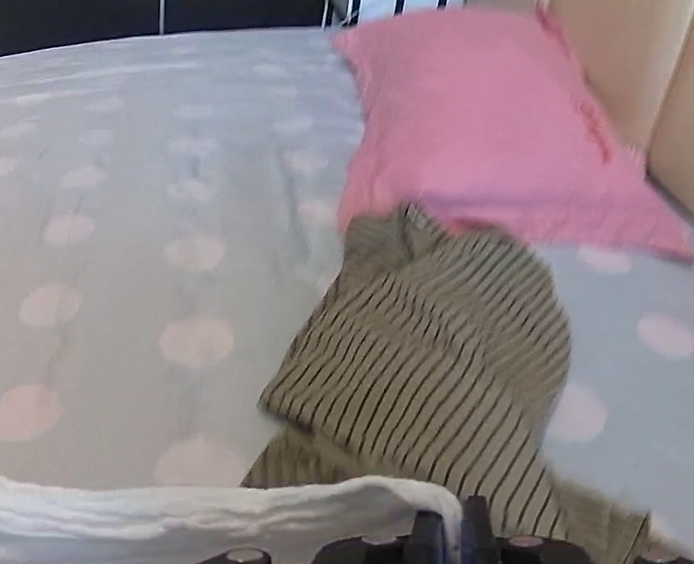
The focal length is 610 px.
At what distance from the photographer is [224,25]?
6.793ft

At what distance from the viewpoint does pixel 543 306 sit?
58.5 centimetres

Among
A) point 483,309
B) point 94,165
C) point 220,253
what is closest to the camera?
point 483,309

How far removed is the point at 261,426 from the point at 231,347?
0.097 m

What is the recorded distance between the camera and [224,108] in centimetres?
98.5

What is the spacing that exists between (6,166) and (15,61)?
0.595 metres

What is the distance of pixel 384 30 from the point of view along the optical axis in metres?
1.084

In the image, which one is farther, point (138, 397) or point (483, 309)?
point (483, 309)

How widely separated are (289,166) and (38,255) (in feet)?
1.171

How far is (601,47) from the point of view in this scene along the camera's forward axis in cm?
100.0

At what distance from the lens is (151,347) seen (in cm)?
53.9

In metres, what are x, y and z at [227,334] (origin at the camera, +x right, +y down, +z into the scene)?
(-0.112, 0.047, 0.559)

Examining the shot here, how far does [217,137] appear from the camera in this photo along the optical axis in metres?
0.891

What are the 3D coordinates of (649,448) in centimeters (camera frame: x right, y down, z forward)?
(26.4, 14.4, 47.5)

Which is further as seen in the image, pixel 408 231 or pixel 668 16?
pixel 668 16

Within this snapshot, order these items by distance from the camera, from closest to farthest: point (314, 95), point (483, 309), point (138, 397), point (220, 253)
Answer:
1. point (138, 397)
2. point (483, 309)
3. point (220, 253)
4. point (314, 95)

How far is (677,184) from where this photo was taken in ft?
2.811

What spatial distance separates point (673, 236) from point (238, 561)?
2.589ft

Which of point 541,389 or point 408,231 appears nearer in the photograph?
point 541,389

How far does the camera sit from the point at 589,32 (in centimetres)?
103.0

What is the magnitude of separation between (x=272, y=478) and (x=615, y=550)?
0.838 feet

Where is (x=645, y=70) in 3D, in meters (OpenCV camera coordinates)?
(0.480, -0.372, 0.895)

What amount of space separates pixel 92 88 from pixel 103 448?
2.744 feet
